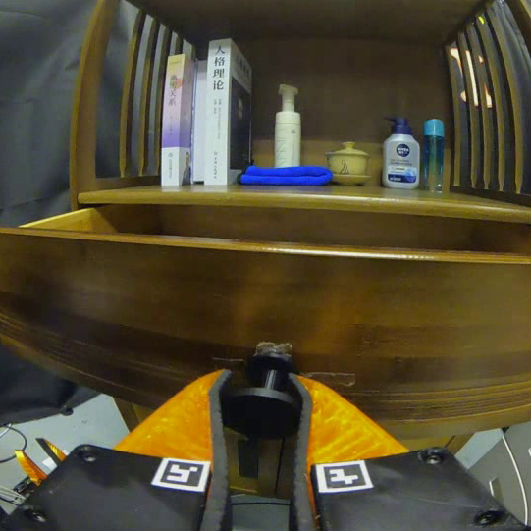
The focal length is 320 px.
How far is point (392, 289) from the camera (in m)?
0.140
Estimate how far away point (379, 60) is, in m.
0.514
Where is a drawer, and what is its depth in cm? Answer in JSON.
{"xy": [463, 319], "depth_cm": 13.9}
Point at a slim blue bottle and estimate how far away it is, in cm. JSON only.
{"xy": [433, 128], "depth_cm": 45.0}
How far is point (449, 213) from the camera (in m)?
0.270
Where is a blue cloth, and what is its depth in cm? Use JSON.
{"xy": [258, 175], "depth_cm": 46.7}
